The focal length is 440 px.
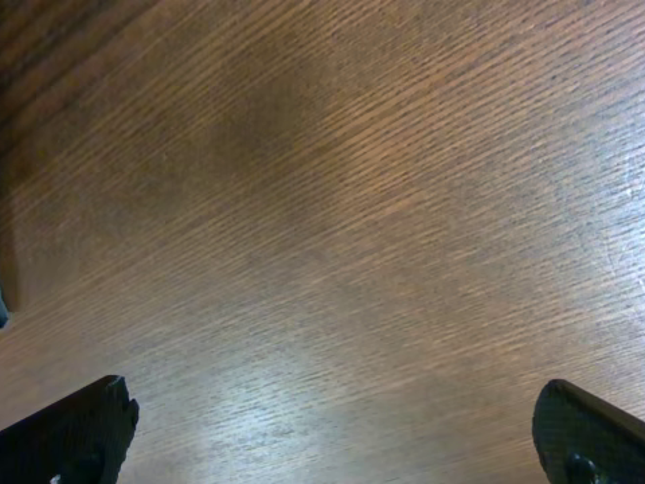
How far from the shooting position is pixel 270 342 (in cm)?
20.8

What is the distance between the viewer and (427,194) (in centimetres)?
16.4

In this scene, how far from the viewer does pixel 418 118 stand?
0.155 meters

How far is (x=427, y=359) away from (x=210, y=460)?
0.475 ft

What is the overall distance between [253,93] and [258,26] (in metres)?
0.023

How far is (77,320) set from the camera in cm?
23.0

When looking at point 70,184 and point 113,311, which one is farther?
point 113,311

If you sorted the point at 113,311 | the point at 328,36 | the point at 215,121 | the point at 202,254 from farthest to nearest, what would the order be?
the point at 113,311
the point at 202,254
the point at 215,121
the point at 328,36

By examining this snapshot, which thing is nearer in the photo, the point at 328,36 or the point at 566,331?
the point at 328,36

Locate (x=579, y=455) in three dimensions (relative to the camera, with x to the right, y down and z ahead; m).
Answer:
(0.048, 0.039, 0.079)

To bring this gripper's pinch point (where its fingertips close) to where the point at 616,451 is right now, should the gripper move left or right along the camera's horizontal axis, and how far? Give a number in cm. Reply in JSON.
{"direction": "right", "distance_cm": 4.5}

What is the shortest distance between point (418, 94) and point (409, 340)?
0.103 m

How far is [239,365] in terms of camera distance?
0.217 metres

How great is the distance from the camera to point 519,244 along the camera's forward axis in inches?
6.43

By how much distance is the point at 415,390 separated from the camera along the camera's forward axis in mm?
200

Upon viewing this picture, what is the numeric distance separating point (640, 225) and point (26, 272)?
276mm

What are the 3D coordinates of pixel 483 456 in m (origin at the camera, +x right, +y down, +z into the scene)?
(0.077, 0.103, 0.206)

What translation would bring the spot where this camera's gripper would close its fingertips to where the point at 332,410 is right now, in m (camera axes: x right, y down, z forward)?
(0.003, 0.049, 0.121)

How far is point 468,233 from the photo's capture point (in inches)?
6.54

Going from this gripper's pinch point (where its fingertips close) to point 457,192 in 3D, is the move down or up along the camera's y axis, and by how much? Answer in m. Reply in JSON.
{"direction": "up", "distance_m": 0.053}

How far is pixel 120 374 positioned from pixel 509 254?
0.680ft

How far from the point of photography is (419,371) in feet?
0.641

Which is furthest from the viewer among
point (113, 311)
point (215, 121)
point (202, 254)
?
point (113, 311)

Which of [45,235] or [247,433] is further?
[247,433]

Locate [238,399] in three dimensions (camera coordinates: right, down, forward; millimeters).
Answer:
(-43, 82, 227)

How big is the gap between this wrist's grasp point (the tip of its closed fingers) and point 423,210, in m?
0.093

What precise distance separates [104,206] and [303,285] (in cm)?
9.7
